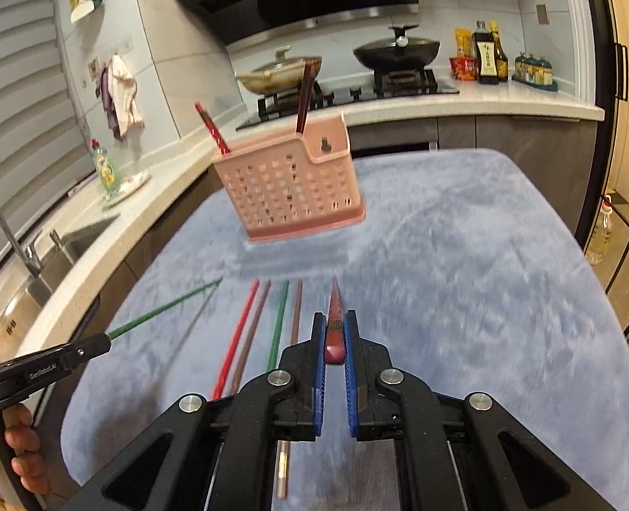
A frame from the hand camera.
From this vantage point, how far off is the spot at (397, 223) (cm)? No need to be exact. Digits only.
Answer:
37
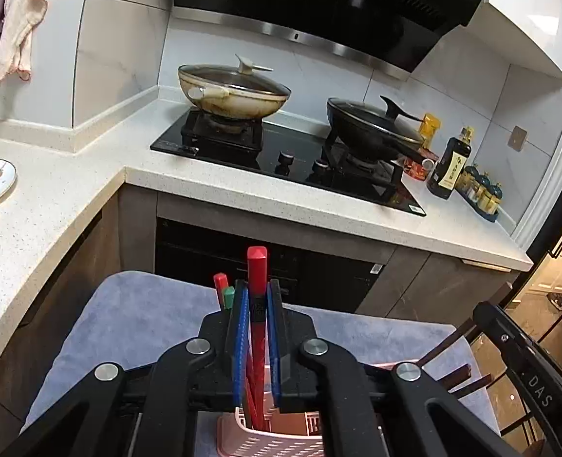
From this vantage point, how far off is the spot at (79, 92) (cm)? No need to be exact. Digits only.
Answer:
49
